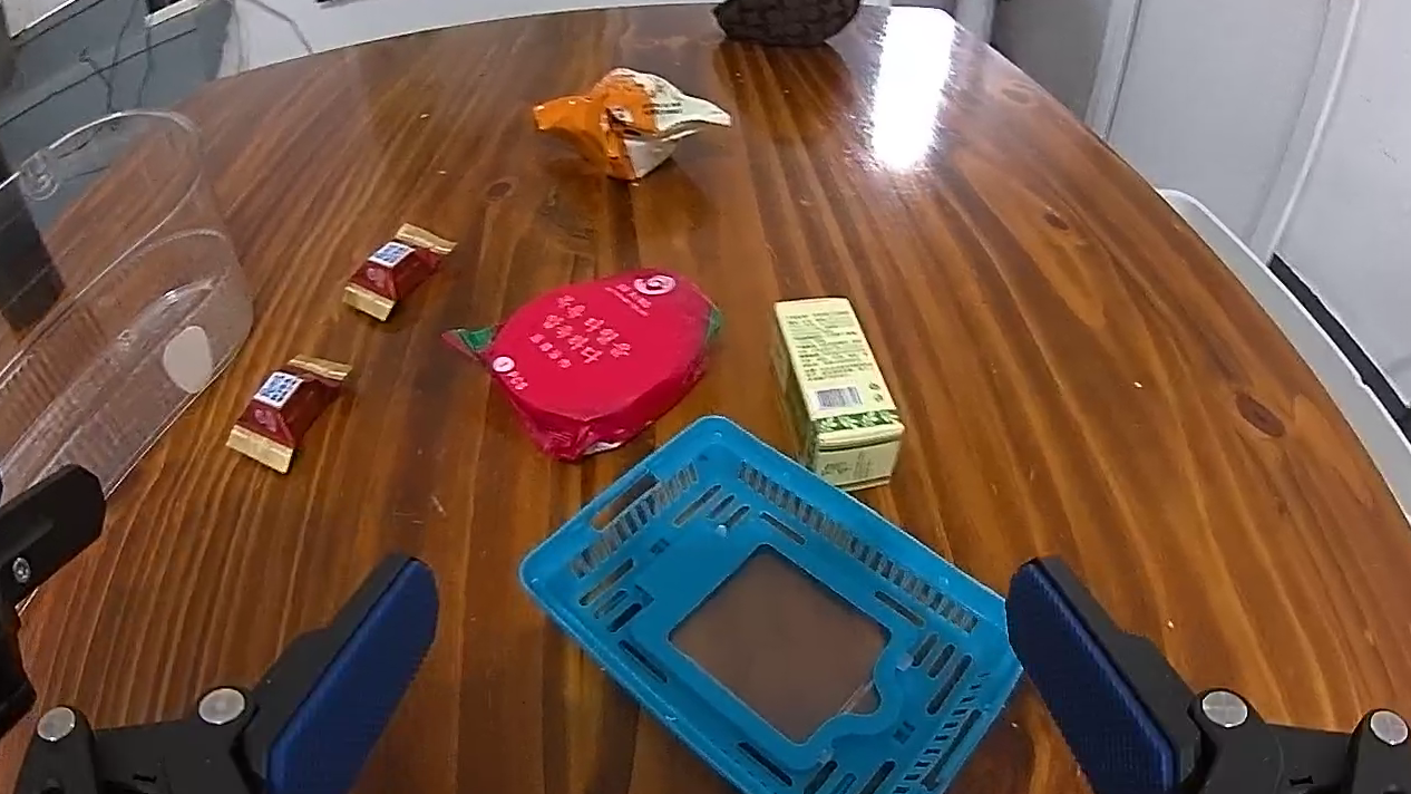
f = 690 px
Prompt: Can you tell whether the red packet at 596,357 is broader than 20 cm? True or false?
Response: false

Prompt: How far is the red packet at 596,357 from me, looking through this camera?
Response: 26.0 cm

